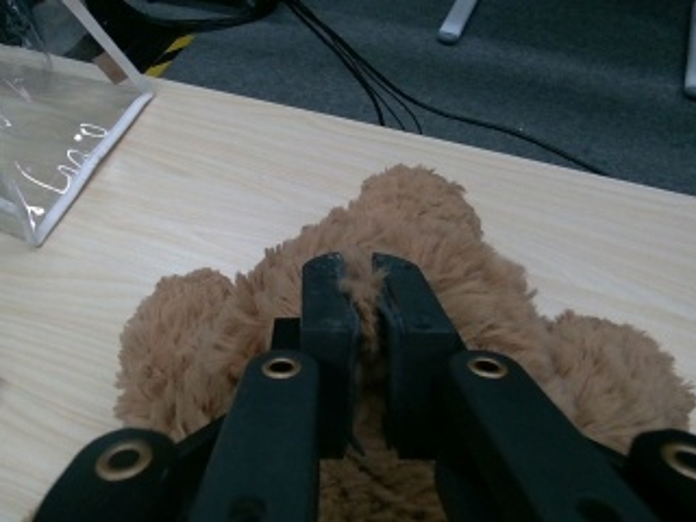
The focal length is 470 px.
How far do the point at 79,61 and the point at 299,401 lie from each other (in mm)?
524

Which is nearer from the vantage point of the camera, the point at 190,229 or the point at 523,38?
the point at 190,229

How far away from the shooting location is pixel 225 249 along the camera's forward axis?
1.224ft

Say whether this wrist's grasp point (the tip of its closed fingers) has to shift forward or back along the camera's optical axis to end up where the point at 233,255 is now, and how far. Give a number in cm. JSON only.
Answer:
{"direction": "forward", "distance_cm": 25.7}

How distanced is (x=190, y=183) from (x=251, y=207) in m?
0.064

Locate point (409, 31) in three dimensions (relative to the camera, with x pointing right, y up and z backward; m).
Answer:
(0.206, 0.776, -1.609)

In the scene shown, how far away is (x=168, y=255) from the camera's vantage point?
1.209ft

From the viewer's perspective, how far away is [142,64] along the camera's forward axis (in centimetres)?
149.8

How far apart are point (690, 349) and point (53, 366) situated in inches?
17.38

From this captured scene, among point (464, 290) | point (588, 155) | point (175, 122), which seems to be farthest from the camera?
point (588, 155)

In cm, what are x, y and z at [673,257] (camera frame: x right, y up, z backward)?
(24.9, 0.3, -38.0)

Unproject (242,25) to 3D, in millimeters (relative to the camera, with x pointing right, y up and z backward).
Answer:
(-371, 826, -1623)

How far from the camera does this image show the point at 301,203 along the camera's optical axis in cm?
40.1

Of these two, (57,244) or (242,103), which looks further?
(242,103)

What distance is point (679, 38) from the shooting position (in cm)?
159.6

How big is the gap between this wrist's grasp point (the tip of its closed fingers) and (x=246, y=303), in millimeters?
45

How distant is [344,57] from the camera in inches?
59.87

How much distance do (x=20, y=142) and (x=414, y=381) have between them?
493 mm

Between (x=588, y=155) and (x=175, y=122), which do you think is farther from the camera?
(x=588, y=155)

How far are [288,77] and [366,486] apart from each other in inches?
59.65

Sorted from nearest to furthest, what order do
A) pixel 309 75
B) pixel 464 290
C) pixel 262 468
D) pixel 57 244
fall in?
1. pixel 262 468
2. pixel 464 290
3. pixel 57 244
4. pixel 309 75

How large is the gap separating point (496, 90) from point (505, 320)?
1473mm

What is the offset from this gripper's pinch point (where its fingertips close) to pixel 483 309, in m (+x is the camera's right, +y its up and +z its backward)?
(0.036, -0.007, -0.020)

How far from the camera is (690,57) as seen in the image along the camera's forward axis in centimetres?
148.3

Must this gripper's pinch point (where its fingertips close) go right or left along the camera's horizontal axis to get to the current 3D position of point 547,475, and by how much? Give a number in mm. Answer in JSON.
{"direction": "right", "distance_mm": 21}

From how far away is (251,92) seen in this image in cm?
142.6

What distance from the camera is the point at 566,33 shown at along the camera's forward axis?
1.605 metres
